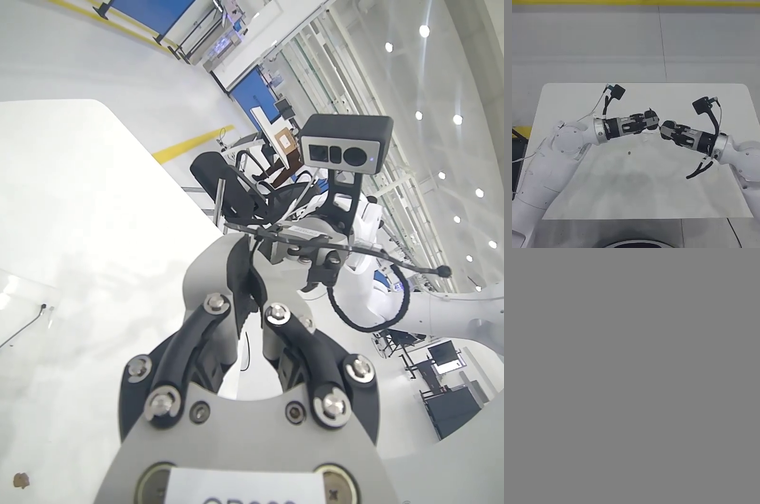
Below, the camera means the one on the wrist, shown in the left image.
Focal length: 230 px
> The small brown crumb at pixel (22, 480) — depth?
0.162m
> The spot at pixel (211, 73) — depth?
4.906m
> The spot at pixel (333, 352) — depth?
0.078m
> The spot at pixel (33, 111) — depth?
0.341m
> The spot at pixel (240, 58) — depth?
4.552m
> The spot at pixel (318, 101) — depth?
5.376m
